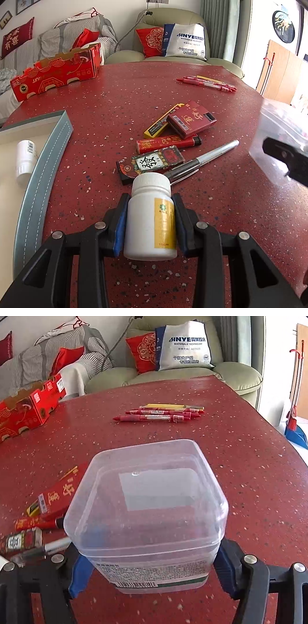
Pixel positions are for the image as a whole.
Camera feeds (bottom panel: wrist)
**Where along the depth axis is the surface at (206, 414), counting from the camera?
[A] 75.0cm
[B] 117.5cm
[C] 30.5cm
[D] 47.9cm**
C

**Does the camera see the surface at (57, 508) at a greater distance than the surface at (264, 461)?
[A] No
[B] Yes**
A

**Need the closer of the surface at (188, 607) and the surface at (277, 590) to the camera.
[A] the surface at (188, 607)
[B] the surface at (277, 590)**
B

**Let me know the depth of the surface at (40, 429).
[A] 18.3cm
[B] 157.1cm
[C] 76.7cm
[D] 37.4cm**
D

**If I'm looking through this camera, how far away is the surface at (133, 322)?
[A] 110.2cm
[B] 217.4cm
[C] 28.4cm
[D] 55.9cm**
A

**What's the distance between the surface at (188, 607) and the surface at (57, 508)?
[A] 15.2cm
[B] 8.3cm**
A

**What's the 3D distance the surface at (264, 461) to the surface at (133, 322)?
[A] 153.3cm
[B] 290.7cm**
A

